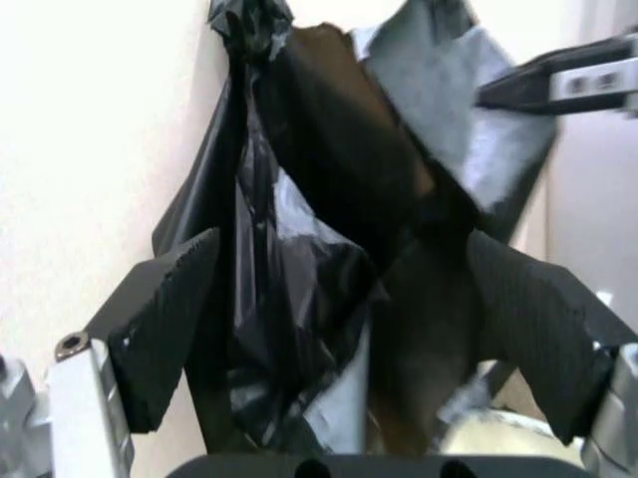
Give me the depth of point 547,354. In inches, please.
3.3 in

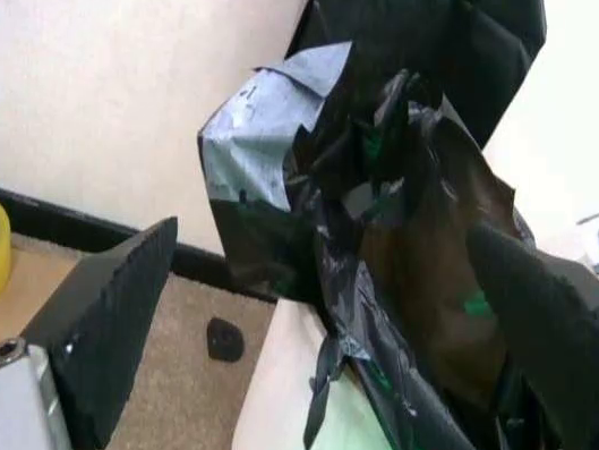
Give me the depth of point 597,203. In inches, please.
26.4 in

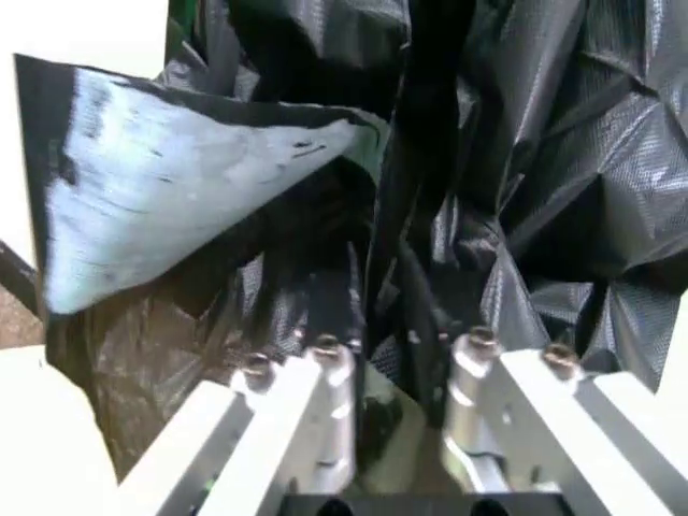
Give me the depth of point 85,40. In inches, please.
12.7 in

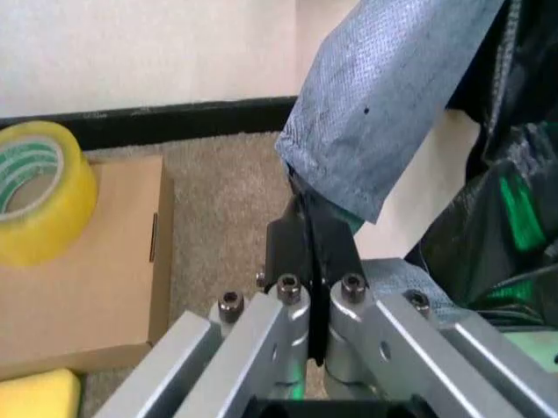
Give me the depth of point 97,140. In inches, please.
17.2 in

